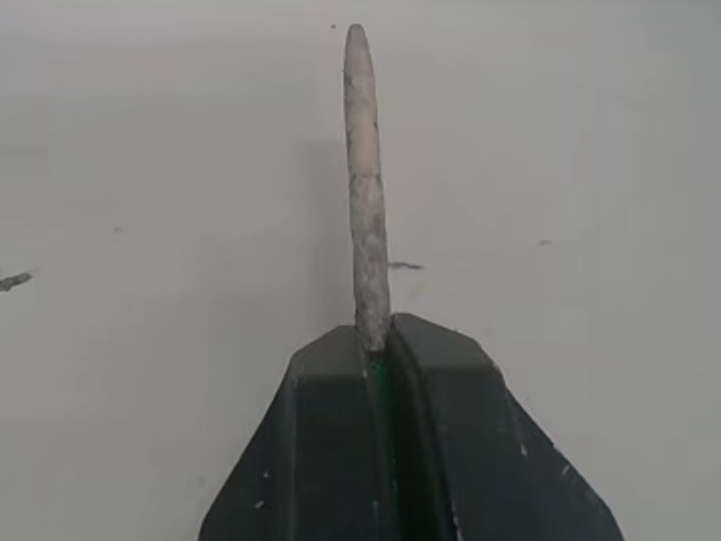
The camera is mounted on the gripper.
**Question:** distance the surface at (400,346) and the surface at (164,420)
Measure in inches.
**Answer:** Roughly 1.5 in in a straight line.

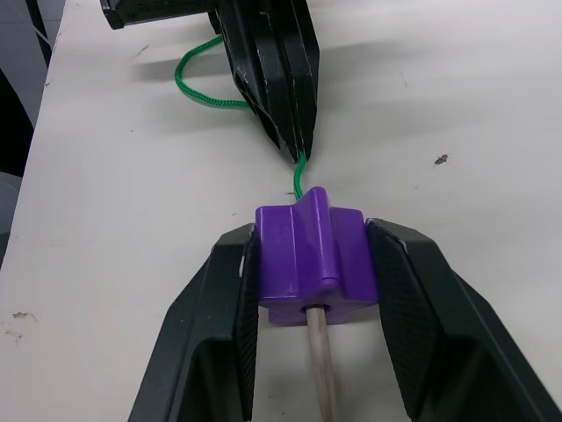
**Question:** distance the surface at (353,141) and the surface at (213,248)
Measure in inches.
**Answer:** Roughly 3.2 in in a straight line.

